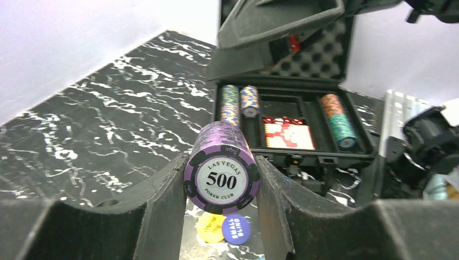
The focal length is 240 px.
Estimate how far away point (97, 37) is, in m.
0.618
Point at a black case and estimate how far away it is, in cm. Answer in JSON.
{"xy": [292, 82], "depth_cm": 56.7}
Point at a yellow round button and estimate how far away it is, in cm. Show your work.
Pixel: (211, 220)
Edges: (197, 226), (221, 229)
Size in pixels = √((221 - 197)² + (229 - 226)²) = 24 px
True size ≈ 3.8 cm
Distance from the camera = focal length · true size / size in pixels = 240 · 3.8 / 24 = 38.0 cm
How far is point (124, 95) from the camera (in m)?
0.580
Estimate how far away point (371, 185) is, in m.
0.445
